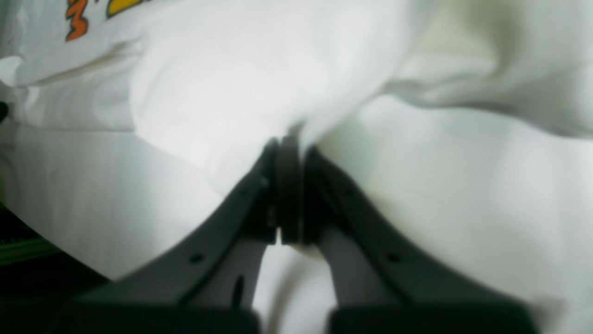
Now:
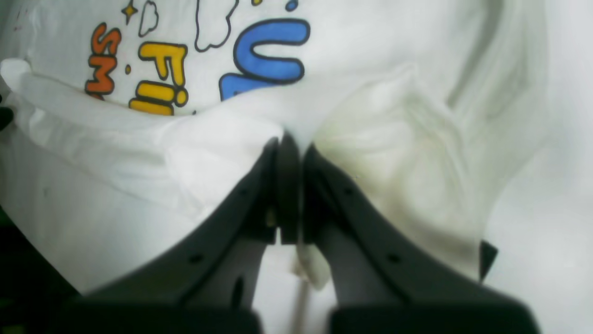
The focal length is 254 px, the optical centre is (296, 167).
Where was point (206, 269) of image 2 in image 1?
on the gripper
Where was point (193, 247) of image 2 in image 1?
on the gripper
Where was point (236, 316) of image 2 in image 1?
on the gripper
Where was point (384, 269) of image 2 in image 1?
on the gripper
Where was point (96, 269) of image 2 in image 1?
[110, 241]
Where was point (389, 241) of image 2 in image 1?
on the gripper
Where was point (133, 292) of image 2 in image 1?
on the gripper
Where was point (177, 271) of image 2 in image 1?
on the gripper
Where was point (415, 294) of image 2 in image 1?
on the gripper
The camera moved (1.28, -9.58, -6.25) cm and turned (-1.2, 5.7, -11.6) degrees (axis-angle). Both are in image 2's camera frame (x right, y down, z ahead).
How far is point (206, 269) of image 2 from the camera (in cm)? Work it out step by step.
In image 1: it moves with the camera, so can't triangulate
Depth ≈ 5.5 cm
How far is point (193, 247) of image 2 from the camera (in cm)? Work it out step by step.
In image 1: it moves with the camera, so can't triangulate
Depth ≈ 6.2 cm
